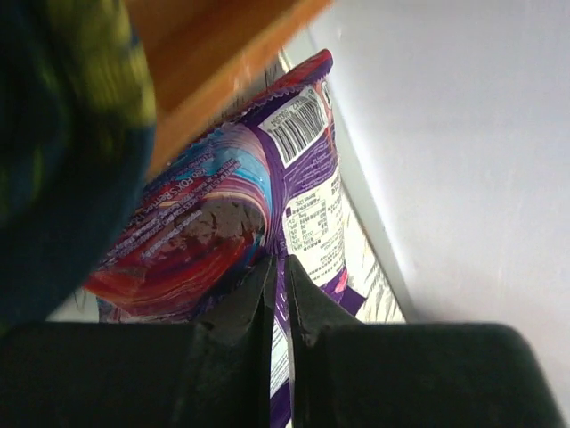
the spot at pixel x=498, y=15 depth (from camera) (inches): 4.8
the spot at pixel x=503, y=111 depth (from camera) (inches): 6.0
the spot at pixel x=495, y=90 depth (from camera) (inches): 5.8
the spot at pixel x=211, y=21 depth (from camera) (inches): 4.3
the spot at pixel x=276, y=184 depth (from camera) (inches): 5.2
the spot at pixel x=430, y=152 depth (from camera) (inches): 7.9
